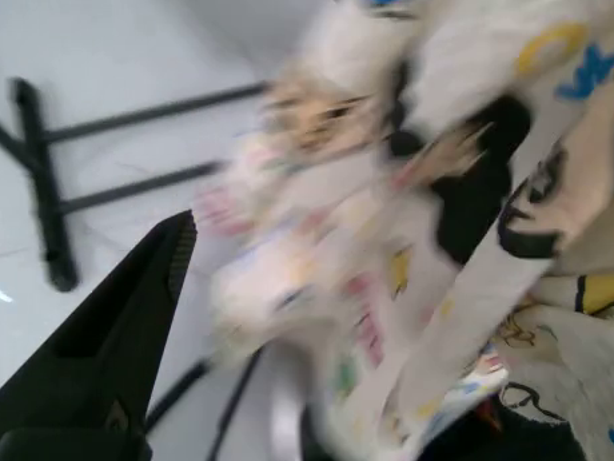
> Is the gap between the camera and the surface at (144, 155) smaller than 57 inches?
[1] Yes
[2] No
1
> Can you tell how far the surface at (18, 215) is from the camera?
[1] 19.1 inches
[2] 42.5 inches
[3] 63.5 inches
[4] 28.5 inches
4
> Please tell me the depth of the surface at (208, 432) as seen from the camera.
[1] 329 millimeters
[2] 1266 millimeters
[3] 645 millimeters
3
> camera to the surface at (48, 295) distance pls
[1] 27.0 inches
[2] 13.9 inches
1
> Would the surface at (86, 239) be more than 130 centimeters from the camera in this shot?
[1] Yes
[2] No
2
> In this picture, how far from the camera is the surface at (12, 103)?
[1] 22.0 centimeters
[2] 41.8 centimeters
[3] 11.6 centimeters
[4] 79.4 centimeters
4
